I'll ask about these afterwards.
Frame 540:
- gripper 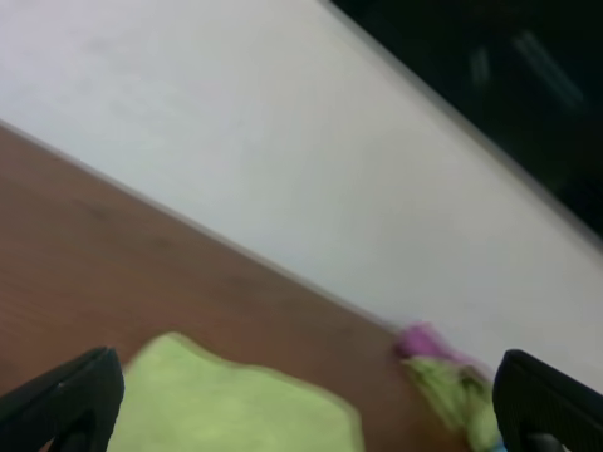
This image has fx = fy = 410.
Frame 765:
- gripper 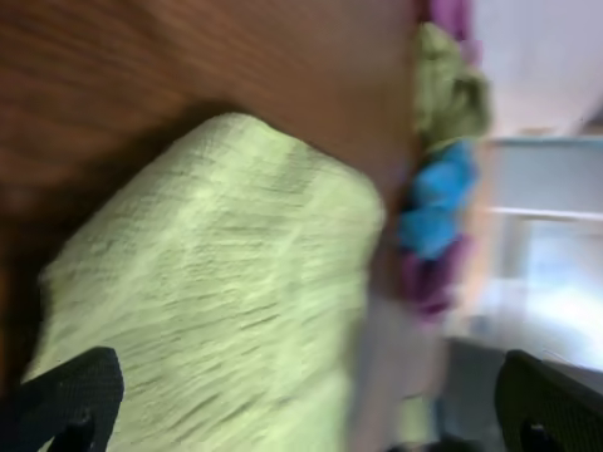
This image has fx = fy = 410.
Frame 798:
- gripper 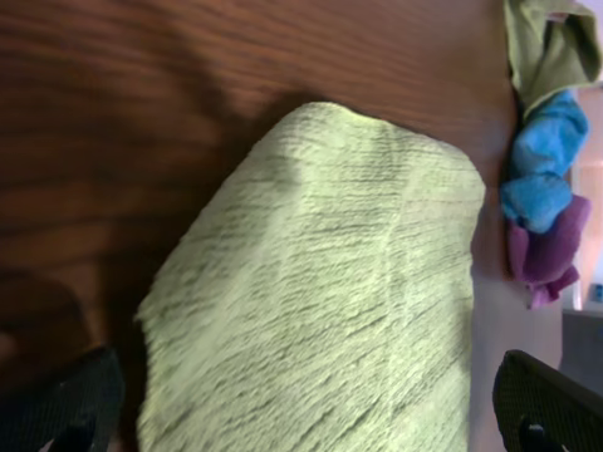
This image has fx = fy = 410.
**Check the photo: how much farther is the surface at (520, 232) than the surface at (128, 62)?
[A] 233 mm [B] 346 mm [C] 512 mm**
[B]

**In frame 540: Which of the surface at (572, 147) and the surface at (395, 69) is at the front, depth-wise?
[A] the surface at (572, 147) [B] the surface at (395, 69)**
[B]

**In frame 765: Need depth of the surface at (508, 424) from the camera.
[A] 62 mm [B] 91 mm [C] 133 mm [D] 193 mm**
[B]

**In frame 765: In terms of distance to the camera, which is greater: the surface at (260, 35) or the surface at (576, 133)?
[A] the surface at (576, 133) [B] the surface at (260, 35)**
[A]

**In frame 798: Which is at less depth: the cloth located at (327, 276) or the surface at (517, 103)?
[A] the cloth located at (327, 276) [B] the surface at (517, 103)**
[A]

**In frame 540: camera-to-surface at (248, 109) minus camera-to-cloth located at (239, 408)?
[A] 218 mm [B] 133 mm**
[A]

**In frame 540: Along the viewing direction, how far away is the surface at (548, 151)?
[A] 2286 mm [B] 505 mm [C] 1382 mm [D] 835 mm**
[D]

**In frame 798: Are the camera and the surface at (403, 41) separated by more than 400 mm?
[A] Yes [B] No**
[B]

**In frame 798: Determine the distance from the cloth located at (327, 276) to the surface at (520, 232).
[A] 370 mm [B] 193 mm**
[A]

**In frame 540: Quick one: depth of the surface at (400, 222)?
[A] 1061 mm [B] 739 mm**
[B]

